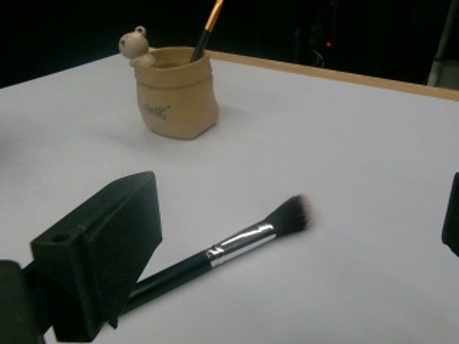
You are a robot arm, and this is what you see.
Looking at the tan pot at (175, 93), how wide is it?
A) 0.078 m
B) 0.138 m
A)
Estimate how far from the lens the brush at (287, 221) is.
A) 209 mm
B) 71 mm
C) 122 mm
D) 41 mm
A)
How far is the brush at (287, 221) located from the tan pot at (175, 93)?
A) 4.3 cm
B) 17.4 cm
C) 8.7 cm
B)
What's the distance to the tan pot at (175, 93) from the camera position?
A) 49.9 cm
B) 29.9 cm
B)
